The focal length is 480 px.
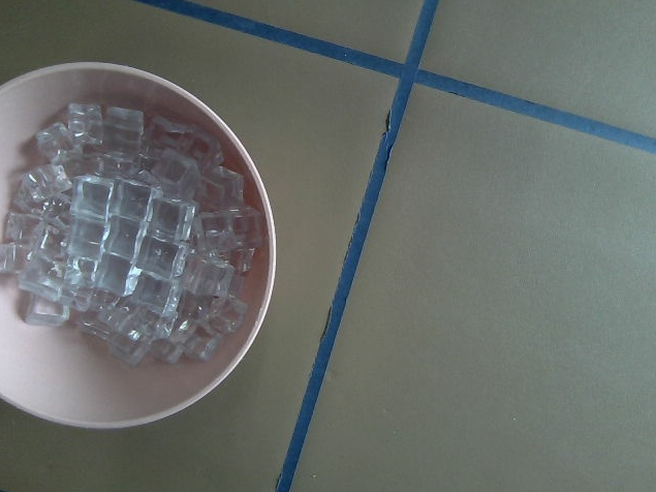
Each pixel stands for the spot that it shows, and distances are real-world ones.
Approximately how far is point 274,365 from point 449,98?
0.236m

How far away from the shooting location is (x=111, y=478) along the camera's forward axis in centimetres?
37.3

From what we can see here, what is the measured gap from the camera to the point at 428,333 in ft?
1.174

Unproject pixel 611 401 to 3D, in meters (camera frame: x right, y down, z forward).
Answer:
(0.213, 0.117, 0.358)

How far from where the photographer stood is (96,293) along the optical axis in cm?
31.1

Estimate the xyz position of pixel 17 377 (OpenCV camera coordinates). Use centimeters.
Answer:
(-18.6, 7.9, 28.6)

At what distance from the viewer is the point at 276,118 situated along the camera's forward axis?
34.8 centimetres

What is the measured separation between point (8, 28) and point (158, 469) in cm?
35.0

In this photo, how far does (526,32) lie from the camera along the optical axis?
33.8 cm

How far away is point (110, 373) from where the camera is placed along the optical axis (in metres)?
0.316

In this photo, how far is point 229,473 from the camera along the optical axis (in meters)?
0.370

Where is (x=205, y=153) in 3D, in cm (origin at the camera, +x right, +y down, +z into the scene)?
(-7.7, -5.8, 30.0)

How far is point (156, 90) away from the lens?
268 mm

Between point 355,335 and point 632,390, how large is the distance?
21.2 cm

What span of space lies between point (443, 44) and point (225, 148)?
174mm

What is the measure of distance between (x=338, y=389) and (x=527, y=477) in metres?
0.160

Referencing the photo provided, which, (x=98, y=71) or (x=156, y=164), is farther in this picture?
(x=156, y=164)

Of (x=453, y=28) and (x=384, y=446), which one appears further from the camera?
(x=384, y=446)

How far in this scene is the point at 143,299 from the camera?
12.16 inches

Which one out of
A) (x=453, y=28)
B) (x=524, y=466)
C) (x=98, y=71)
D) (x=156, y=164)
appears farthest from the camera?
(x=524, y=466)

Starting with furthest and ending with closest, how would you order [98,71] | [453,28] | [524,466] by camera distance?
[524,466] > [453,28] > [98,71]

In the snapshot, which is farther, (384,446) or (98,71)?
(384,446)

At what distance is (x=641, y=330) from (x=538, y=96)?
18.9cm
